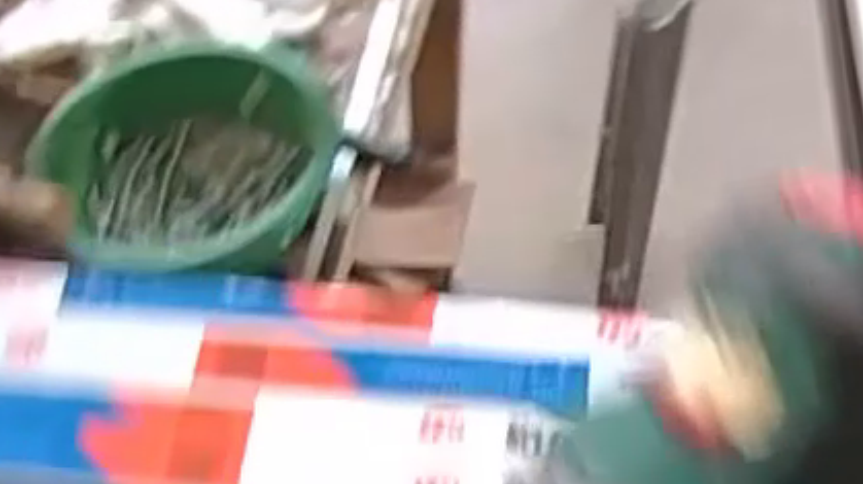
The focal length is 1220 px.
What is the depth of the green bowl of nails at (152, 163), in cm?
89.4
